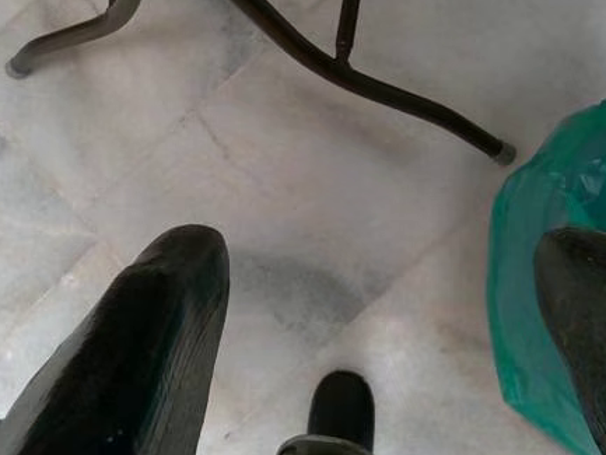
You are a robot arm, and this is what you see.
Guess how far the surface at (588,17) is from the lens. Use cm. Maybe 69.4 cm.
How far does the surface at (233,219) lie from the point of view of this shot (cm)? I'd say 68.5 cm.
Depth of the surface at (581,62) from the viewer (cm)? I'd say 68.4 cm.
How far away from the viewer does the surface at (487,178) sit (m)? Close to 0.667 m.
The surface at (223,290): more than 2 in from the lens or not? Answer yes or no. yes
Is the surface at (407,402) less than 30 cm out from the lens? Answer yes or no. no
